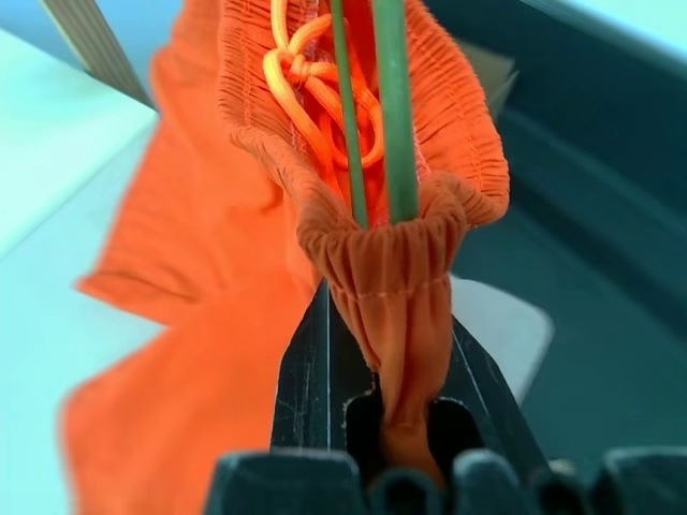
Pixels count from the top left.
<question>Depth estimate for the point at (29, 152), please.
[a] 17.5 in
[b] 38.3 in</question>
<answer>[a] 17.5 in</answer>
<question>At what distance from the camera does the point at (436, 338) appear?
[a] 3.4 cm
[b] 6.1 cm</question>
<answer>[b] 6.1 cm</answer>
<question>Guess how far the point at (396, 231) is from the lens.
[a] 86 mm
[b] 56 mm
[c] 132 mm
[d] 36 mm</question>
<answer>[b] 56 mm</answer>
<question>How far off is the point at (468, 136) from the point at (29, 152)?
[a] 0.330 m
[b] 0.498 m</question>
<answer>[b] 0.498 m</answer>
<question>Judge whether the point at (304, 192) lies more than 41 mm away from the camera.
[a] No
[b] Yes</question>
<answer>[b] Yes</answer>
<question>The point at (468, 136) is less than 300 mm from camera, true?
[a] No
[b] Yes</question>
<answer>[b] Yes</answer>
